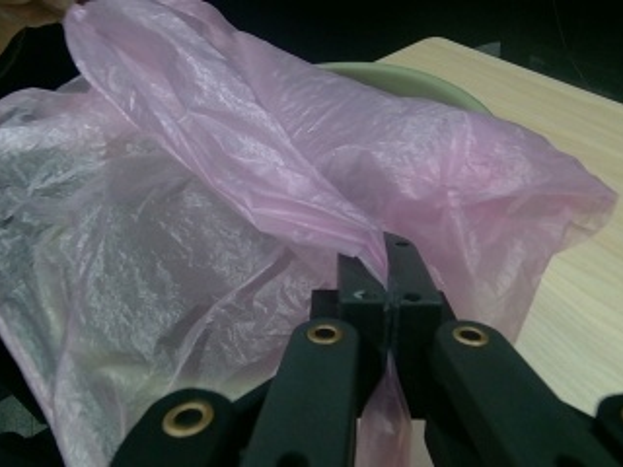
The surface at (351, 302) lies at roughly 7.8 centimetres from the camera.
From the lens, the surface at (119, 240) is about 18.1 centimetres away.
Relative to the camera, the surface at (22, 423) sits at a depth of 113.8 centimetres.
